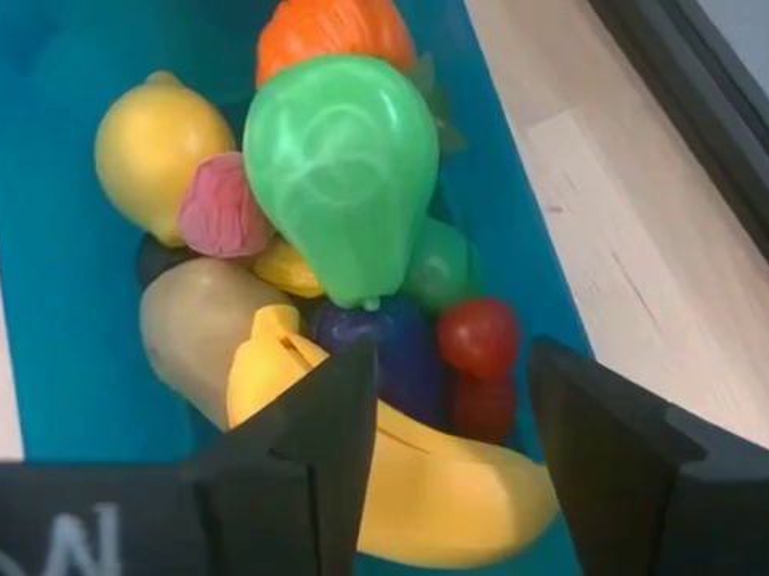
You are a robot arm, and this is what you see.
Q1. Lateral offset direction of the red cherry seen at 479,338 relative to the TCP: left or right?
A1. Right

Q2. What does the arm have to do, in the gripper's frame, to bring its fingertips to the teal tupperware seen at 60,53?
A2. Left by 11.0 centimeters, up by 6.6 centimeters and forward by 6.7 centimeters

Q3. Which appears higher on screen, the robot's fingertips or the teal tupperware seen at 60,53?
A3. The teal tupperware seen at 60,53

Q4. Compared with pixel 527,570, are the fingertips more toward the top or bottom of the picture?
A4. Top

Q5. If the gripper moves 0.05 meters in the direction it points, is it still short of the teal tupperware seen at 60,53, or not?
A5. Yes

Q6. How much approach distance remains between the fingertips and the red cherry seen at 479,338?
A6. 4.0 centimeters

